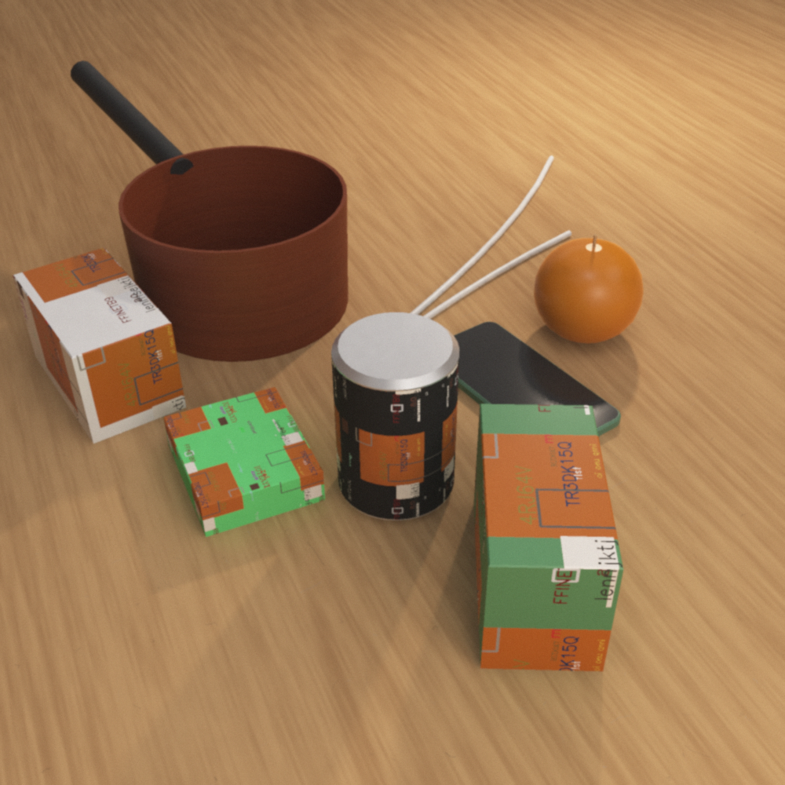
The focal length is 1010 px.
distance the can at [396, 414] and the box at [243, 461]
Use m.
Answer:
Roughly 0.117 meters
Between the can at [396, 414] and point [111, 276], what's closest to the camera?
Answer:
The can at [396, 414]
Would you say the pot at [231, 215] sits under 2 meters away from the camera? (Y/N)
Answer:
Y
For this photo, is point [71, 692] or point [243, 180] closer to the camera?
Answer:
Point [71, 692]
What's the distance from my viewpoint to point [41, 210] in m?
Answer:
Roughly 0.936 meters
